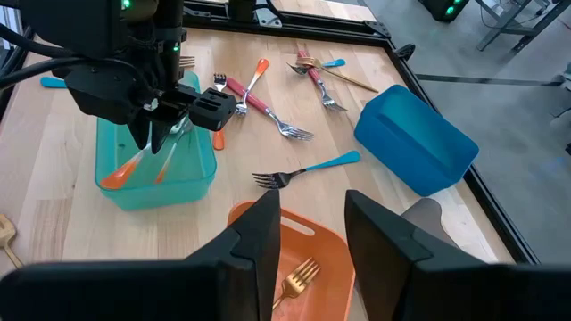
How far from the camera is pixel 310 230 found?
1.128 ft

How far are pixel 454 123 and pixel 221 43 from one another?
82.78 inches

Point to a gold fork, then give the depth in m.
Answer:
(299, 278), 0.349 m

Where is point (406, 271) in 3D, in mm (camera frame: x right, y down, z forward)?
(27, 25, 65)

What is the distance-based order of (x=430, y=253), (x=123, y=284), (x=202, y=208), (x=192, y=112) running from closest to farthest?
(x=123, y=284)
(x=430, y=253)
(x=192, y=112)
(x=202, y=208)

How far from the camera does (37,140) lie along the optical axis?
0.371 metres

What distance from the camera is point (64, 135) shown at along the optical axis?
384mm

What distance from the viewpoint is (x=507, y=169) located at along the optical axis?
1.984 metres

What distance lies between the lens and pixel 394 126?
1.835 ft

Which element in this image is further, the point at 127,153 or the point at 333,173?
the point at 333,173

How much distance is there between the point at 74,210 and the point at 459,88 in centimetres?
283.8

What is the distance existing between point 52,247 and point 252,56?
0.447 meters

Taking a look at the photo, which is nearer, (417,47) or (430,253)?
(430,253)

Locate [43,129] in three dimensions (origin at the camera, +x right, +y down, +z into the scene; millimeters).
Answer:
(-320, -41, 381)

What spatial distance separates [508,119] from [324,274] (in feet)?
9.038

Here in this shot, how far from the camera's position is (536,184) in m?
1.969

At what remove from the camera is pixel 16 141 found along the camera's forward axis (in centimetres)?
36.4

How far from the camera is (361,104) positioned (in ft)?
1.913
